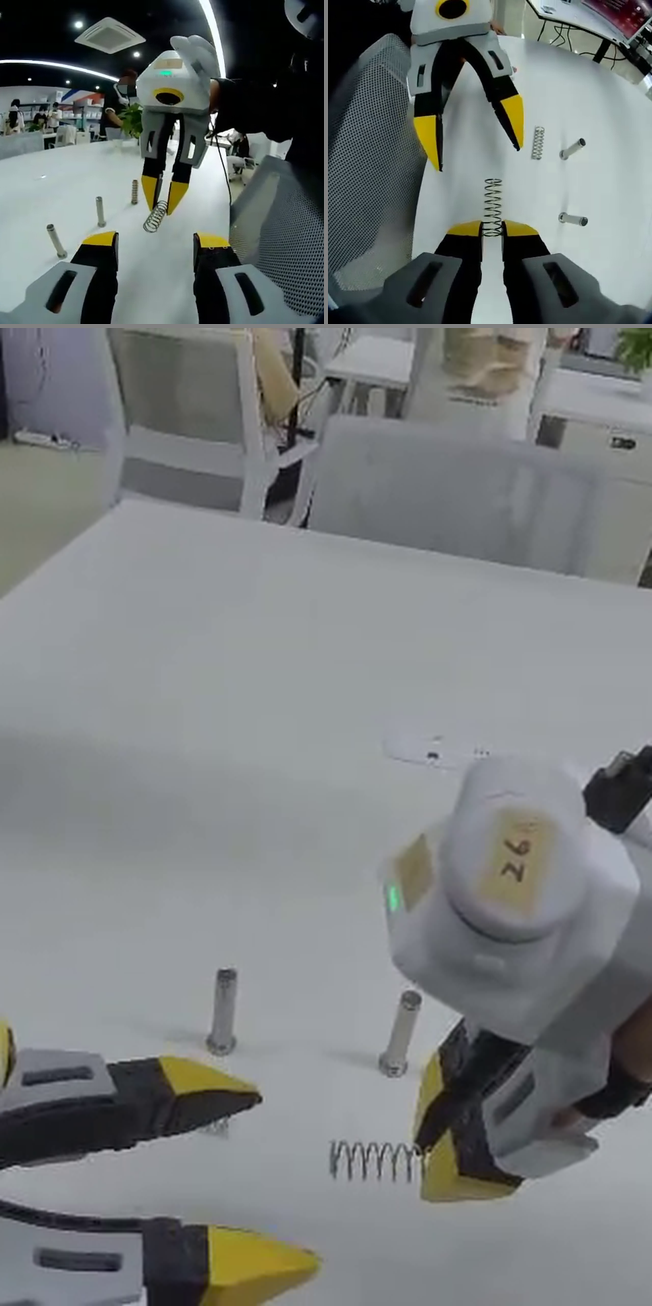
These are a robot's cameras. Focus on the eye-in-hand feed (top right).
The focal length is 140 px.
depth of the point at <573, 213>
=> 18.8 cm
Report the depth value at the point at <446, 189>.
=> 20.1 cm
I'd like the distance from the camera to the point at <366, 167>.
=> 14.3 cm
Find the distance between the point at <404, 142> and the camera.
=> 20.7 cm
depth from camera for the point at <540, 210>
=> 19.2 cm
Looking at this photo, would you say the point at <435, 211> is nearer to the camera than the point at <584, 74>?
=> yes
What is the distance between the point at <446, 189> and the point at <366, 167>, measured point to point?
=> 12.5 cm
